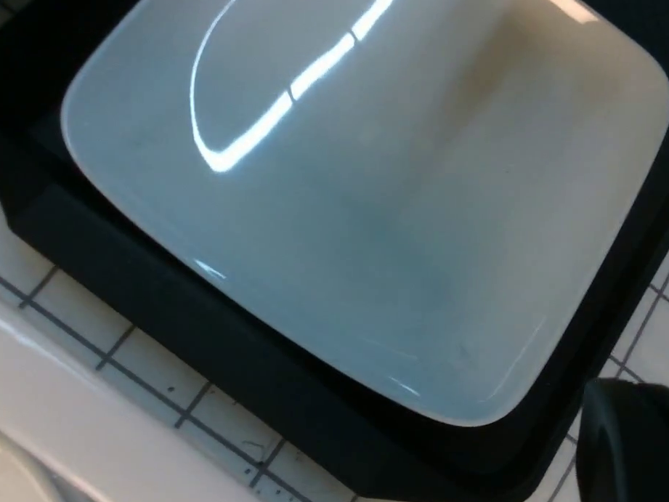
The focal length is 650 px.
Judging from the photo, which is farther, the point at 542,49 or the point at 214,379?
the point at 542,49

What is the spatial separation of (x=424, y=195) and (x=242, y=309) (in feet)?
0.33

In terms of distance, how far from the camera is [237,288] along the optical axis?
0.28 metres

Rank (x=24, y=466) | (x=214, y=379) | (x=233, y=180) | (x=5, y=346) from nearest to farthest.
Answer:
(x=5, y=346)
(x=24, y=466)
(x=214, y=379)
(x=233, y=180)

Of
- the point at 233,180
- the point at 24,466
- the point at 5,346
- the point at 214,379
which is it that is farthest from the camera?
the point at 233,180

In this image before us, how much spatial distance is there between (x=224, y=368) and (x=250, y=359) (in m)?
0.01

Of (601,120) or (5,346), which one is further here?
(601,120)

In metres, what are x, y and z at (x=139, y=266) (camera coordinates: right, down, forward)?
(-0.079, 0.007, 0.275)

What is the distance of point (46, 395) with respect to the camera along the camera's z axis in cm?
14.1

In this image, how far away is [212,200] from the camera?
29.2 cm

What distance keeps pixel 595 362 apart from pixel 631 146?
0.11 m

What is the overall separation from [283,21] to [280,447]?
197 millimetres

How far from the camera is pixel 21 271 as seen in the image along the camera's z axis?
0.28 m

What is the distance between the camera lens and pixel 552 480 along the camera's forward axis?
0.983 ft

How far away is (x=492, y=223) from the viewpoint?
1.026ft

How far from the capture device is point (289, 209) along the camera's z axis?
11.73 inches

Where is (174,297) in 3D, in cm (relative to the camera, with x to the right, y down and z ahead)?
(-6.4, 1.9, 27.2)

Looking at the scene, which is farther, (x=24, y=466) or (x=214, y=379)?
(x=214, y=379)

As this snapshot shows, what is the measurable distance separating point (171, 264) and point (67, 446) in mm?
145

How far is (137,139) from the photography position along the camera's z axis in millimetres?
289

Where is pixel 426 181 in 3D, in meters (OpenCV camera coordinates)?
(0.044, -0.034, 0.313)

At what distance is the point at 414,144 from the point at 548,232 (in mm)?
78

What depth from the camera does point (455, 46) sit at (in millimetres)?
331
